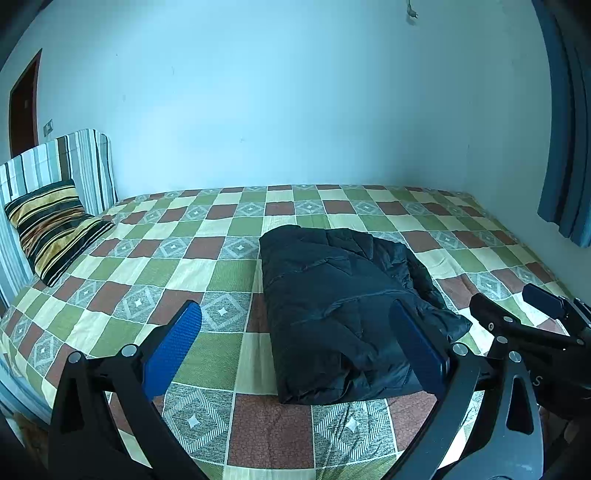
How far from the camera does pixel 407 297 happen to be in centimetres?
29.1

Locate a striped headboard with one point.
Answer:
(81, 159)

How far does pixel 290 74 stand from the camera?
0.74 metres

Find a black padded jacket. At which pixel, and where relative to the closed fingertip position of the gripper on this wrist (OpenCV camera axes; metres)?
(325,266), offset (0.047, 0.009, 0.223)

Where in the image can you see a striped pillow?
[52, 229]

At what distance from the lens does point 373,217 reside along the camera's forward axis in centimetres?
70.2

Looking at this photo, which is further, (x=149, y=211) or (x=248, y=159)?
(x=248, y=159)

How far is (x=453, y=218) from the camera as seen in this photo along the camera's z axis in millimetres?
701

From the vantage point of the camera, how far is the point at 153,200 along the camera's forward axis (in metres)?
0.89

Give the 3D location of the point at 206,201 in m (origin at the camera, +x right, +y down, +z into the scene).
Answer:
(-0.347, -0.143, 0.832)

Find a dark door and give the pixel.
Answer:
(24,107)

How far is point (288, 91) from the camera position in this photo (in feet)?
2.56

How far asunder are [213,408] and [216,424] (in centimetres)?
2.4

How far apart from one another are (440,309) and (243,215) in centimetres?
61.4

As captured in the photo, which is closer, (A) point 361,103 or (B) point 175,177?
(A) point 361,103

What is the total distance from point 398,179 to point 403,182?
32mm

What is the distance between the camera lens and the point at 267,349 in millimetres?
315

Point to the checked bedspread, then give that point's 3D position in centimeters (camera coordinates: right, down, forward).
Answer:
(148, 259), at (-39.9, 5.6, 52.4)

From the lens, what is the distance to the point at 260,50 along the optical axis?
67.9 cm

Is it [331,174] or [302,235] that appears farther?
[331,174]

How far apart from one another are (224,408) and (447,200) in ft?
3.51

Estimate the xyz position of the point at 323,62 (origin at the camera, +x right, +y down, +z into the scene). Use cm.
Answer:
(11.0, -70.4, 71.2)
